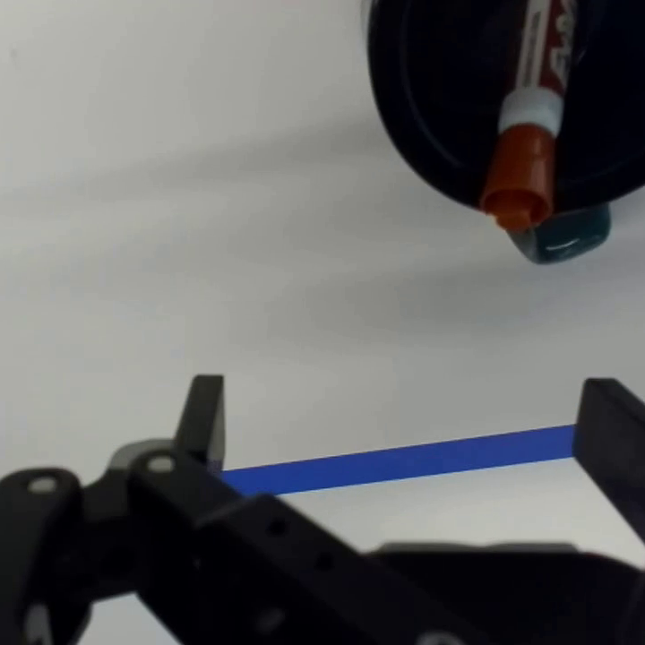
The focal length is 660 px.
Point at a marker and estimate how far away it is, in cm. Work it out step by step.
Position in the image: (519, 176)
Endpoints: (501, 110), (561, 118)
Size in pixels = √((561 − 501)² + (118 − 110)²) = 61 px
Actual size ≈ 1.6 cm
Distance = focal length × actual size / size in pixels = 660 × 1.6 / 61 = 17.3 cm
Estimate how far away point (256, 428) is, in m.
0.357
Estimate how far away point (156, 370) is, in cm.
34.2
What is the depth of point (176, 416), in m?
0.356
